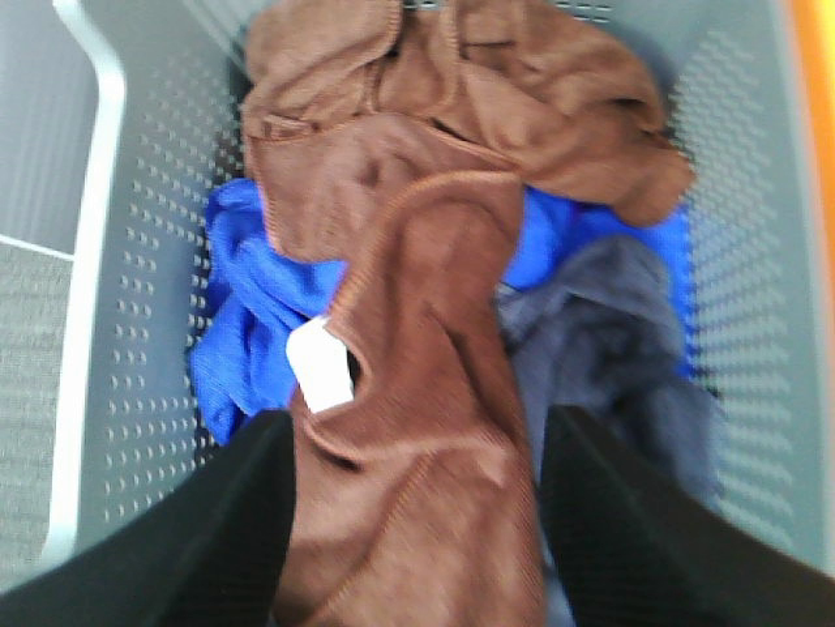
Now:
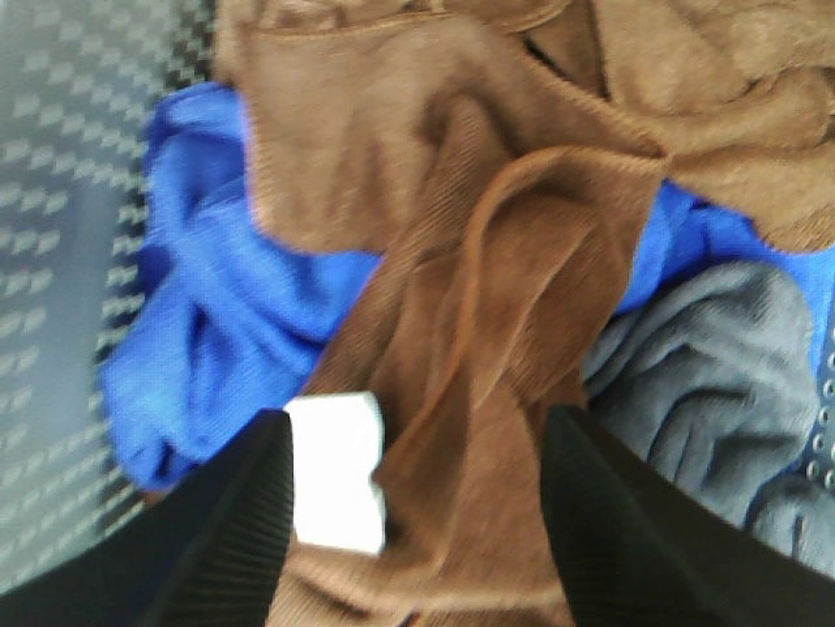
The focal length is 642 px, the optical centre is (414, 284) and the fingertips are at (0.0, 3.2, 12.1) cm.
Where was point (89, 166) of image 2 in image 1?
[174, 226]
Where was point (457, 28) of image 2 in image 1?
[382, 119]
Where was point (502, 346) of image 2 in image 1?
[423, 292]
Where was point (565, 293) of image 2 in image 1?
[466, 260]
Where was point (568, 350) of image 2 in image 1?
[475, 295]
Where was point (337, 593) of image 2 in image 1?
[337, 452]
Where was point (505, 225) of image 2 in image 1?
[416, 221]
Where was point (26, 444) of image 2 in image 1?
[145, 410]
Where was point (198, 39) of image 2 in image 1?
[232, 156]
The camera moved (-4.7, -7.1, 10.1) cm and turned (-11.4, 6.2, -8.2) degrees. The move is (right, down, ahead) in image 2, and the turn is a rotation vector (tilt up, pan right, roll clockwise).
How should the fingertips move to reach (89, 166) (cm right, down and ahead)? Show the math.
Match in image 1: (174, 226)
Lens distortion: small
With the camera's turn undone = (174, 226) rotated by (11.4, -6.2, 8.2) degrees = (99, 44)
Shift in y = 44 - 166 = -122 px
Pixels from centre = 44 - 284 = -240 px
Depth = (focal length * move down - pixels from centre * move ahead) / shift = (642 * (-7.1) - (-240) * 10.1) / (-122) = (-4558.2 - (-2424)) / (-122) = -2134.2 / (-122) = 17.5 cm
Right of the camera = (x - centre x) * depth / focal length = (89 - 414) * 17.5 / 642 = -8.9 cm
Down from the camera = (y - centre y) * depth / focal length = (166 - 284) * 17.5 / 642 = -3.2 cm
Offset = (right, down, depth) - fingertips = (-8.9, -3.2, 17.5) - (0.0, 3.2, 12.1) = (-8.9, -6.4, 5.4) cm
Between the fingers? no
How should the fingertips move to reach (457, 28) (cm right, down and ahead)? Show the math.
Match in image 1: (382, 119)
Lens distortion: small
With the camera's turn undone = (382, 119) rotated by (11.4, -6.2, 8.2) degrees = (342, -37)
Shift in x = 342 - 457 = -115 px
Pixels from centre = 342 - 414 = -72 px
Depth = (focal length * move right - pixels from centre * move ahead) / shift = (642 * (-4.7) - (-72) * 10.1) / (-115) = (-3017.4 - (-727.2)) / (-115) = -2290.2 / (-115) = 19.9 cm
Right of the camera = (x - centre x) * depth / focal length = (457 - 414) * 19.9 / 642 = 1.3 cm
Down from the camera = (y - centre y) * depth / focal length = (28 - 284) * 19.9 / 642 = -7.9 cm
Offset = (right, down, depth) - fingertips = (1.3, -7.9, 19.9) - (0.0, 3.2, 12.1) = (1.3, -11.1, 7.8) cm
Between the fingers? no
